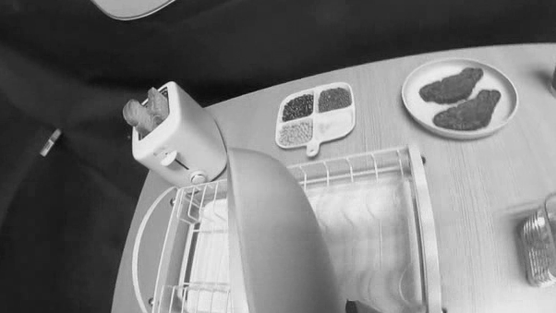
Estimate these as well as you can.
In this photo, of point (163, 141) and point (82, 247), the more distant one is point (82, 247).
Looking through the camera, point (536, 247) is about 0.234 m away.
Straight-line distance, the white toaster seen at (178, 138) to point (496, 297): 0.532 m.
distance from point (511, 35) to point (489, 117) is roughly 0.367 m
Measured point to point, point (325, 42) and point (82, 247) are 0.962 m apart.
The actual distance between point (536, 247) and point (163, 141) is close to 0.561 m.
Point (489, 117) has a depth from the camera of 0.385 m.
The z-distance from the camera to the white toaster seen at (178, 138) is 0.492 m.
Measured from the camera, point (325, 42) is 0.631 m away.
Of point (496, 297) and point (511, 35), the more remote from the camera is point (511, 35).
